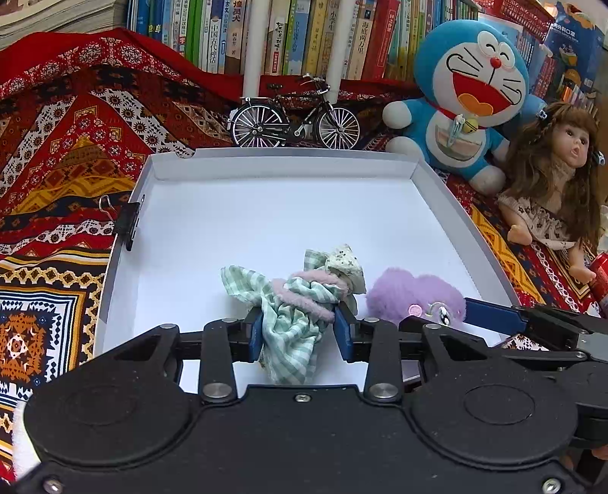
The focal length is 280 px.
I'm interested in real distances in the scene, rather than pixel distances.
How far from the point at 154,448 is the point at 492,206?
446mm

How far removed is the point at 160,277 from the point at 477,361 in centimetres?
19.7

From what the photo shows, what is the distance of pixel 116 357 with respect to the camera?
0.068m

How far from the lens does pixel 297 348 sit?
131mm

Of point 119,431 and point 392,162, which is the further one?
point 392,162

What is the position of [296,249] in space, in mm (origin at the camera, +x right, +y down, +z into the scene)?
(-5, 8, 228)

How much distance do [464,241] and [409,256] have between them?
6.4 centimetres

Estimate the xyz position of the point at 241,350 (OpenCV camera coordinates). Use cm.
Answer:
(-2.2, 4.1, 9.7)

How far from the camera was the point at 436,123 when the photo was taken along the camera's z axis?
0.330m

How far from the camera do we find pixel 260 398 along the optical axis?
58mm

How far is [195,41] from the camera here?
0.893 ft

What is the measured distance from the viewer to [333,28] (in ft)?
1.043

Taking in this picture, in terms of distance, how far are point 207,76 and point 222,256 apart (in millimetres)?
237

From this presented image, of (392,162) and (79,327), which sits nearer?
(79,327)

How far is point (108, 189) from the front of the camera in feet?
0.828

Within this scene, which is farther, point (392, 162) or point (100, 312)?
point (392, 162)

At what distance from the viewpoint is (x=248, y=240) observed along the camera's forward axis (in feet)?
0.743
